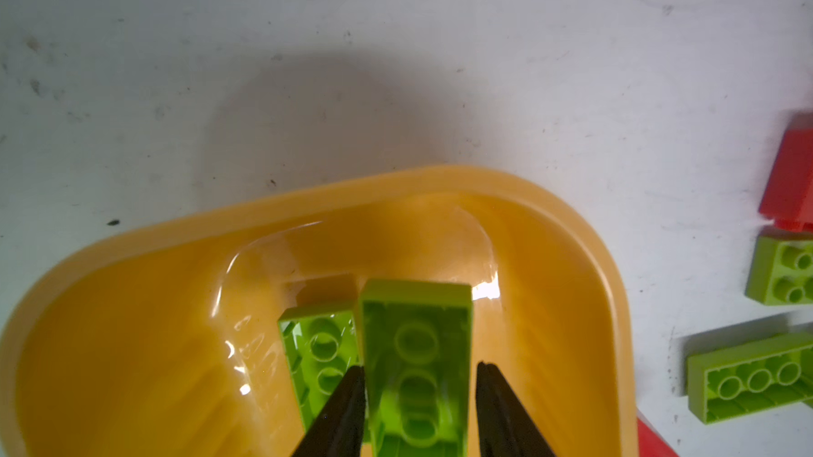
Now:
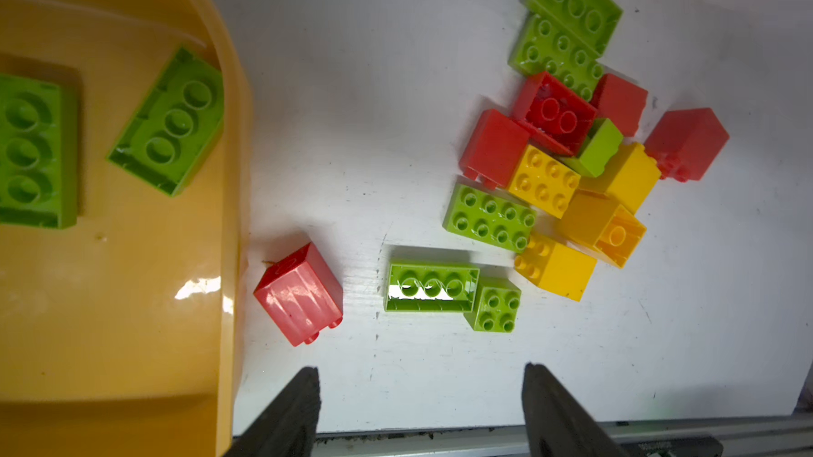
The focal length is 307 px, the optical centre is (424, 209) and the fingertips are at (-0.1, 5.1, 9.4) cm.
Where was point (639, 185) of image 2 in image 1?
out of view
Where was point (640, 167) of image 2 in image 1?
out of view
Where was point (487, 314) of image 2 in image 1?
out of view
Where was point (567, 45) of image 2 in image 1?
out of view
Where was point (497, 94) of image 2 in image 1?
[804, 99]
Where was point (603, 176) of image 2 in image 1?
out of view
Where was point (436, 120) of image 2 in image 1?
[719, 168]
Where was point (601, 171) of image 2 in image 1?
out of view
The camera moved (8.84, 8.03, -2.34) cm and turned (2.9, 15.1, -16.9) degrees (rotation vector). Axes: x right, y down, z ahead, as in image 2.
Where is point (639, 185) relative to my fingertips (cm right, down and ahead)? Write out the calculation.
Same point in image 1: out of view, so can't triangulate
Depth by eye ≈ 21.4 cm
Right of the camera ≈ 15.1 cm
Down from the camera ≈ -1.5 cm
Offset = (right, down, depth) − fingertips = (15.1, -1.5, 21.4) − (-0.1, 5.1, 9.4) = (15.2, -6.6, 12.0) cm
Between the fingers? no
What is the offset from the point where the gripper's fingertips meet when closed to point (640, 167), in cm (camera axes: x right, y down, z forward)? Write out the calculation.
Same point in image 1: out of view, so can't triangulate
Depth by eye ≈ 21.1 cm
Right of the camera ≈ 14.9 cm
Down from the camera ≈ -2.7 cm
Offset = (right, down, depth) − fingertips = (14.9, -2.7, 21.1) − (-0.1, 5.1, 9.4) = (15.0, -7.8, 11.7) cm
Between the fingers? no
